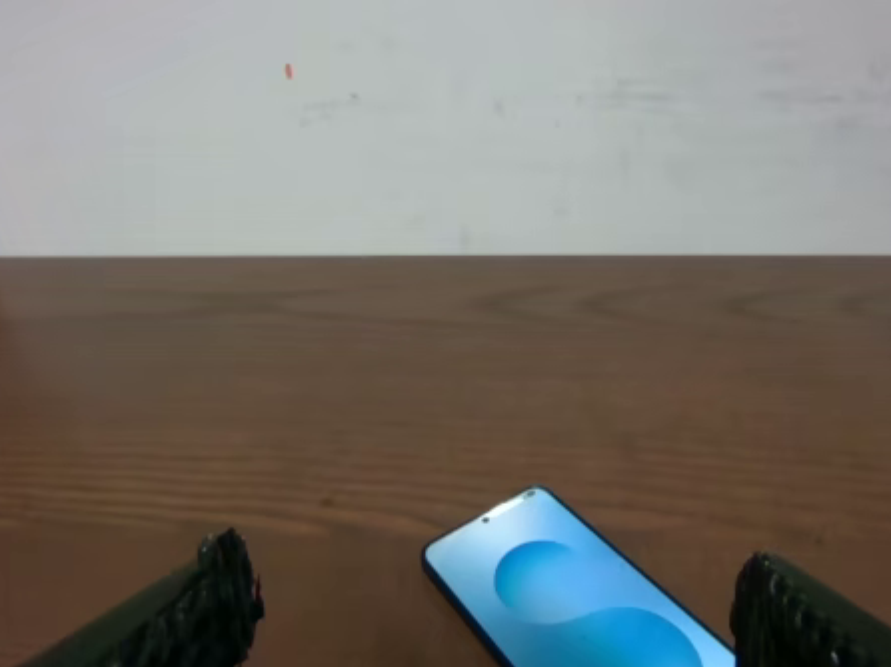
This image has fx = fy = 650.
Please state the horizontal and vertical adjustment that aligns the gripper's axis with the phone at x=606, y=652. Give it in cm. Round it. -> The gripper should go 4 cm to the right and 15 cm down.
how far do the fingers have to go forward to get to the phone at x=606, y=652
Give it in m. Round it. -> 0.11 m or so.
